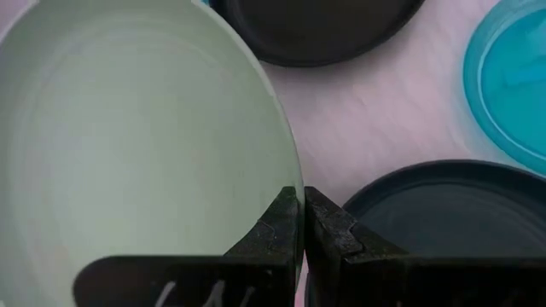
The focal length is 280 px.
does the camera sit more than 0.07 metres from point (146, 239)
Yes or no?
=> yes
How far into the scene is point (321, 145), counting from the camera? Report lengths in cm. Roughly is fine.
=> 23 centimetres
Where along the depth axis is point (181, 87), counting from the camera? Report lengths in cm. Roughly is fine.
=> 13 centimetres
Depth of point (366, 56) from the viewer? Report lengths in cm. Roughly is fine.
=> 24 centimetres
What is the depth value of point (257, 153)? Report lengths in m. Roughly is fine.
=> 0.12 metres
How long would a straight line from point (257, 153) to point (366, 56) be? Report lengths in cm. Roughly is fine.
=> 17 centimetres
